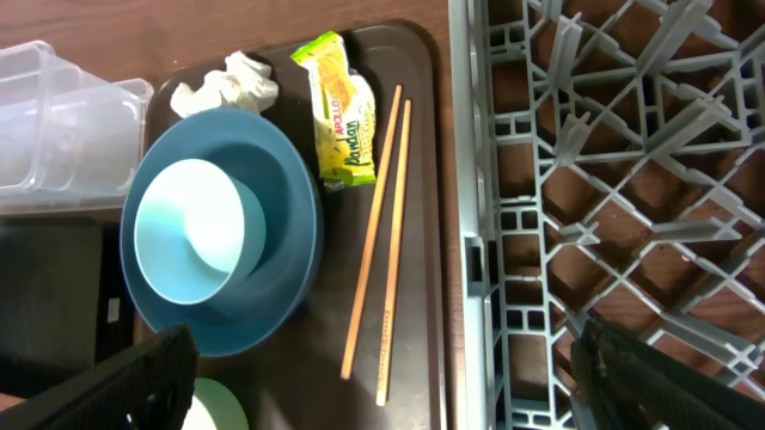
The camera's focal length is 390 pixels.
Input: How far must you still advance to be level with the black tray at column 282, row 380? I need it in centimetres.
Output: 16.9 centimetres.
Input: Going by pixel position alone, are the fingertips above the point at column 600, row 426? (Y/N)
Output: Y.
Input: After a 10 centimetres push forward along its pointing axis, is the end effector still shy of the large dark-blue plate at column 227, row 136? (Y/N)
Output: Y.
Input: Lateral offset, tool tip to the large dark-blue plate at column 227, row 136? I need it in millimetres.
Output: Left by 136 millimetres.
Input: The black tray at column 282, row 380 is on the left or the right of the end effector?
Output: Left.
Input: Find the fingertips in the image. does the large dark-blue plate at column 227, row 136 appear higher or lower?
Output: Higher.
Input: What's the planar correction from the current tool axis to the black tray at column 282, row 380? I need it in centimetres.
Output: Left by 8.4 centimetres, down by 19.6 centimetres.
